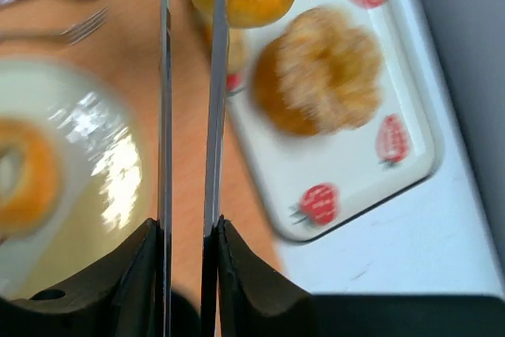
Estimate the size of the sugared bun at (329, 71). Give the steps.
Physical size ~ 12.5 cm
Edge pixels: (275, 124), (368, 34)
Apparent size = sqrt((368 - 275)**2 + (124 - 34)**2) = 129 px
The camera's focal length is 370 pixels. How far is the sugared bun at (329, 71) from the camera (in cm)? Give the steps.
Distance from the camera = focal length * physical size / apparent size = 370 * 12.5 / 129 = 35.9 cm
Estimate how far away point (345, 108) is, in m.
0.354
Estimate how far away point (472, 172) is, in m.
0.523
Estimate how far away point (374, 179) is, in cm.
45.7
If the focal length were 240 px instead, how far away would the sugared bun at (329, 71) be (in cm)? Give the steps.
Distance from the camera = focal length * physical size / apparent size = 240 * 12.5 / 129 = 23.3 cm
